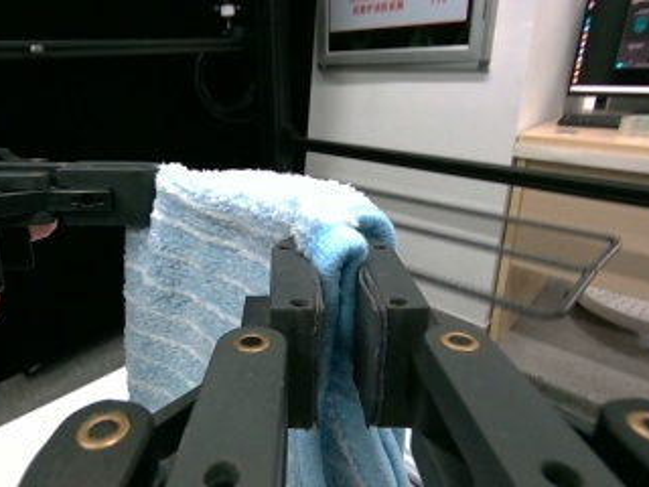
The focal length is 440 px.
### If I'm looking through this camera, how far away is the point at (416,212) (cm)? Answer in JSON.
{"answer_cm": 161.7}

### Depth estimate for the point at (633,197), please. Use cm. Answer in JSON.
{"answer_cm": 91.7}

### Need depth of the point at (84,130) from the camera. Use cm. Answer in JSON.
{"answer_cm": 117.7}

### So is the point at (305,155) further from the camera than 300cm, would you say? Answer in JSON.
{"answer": false}

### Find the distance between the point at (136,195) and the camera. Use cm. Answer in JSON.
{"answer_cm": 17.6}

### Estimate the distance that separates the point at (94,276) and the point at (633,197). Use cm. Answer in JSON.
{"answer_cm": 151.1}

